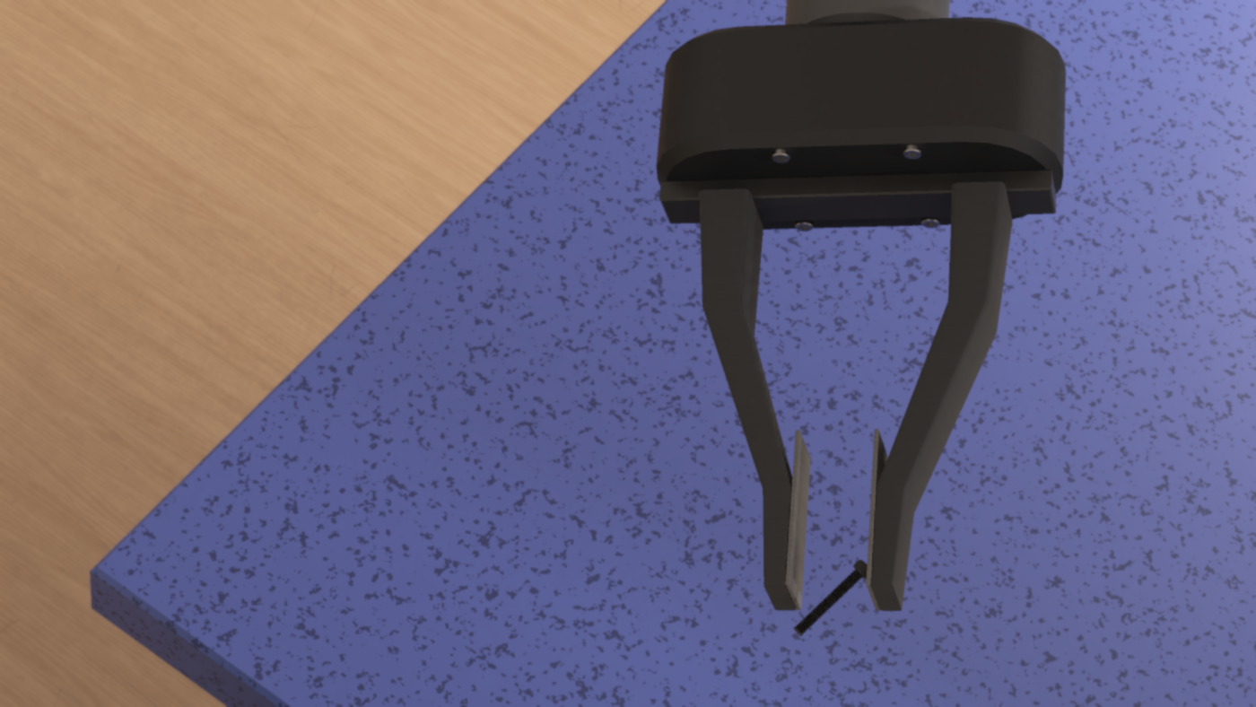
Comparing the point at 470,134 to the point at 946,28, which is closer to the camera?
the point at 946,28

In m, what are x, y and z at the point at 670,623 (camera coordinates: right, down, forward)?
(0.015, 0.096, 1.065)

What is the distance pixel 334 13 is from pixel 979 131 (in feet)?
5.16

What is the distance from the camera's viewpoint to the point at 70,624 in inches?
77.10

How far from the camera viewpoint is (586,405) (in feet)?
3.65

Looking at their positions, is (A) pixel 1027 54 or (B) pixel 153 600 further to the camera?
(B) pixel 153 600

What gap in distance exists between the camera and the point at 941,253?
117.6 cm

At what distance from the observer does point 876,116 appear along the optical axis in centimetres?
76.5

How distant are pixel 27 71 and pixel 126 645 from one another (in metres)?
0.49

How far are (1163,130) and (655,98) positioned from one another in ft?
0.69

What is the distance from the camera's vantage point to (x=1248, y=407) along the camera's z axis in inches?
45.33

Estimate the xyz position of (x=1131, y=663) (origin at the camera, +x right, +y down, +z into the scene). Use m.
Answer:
(0.181, 0.111, 1.079)

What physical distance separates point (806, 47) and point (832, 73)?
0.43 inches

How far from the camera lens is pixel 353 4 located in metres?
2.29

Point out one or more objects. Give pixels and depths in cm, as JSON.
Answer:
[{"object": "bolt", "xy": [832, 597], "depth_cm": 73.6}]

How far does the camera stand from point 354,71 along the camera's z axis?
2.26 m

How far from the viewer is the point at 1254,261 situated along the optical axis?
119.3 centimetres

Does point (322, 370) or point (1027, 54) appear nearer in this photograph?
point (1027, 54)
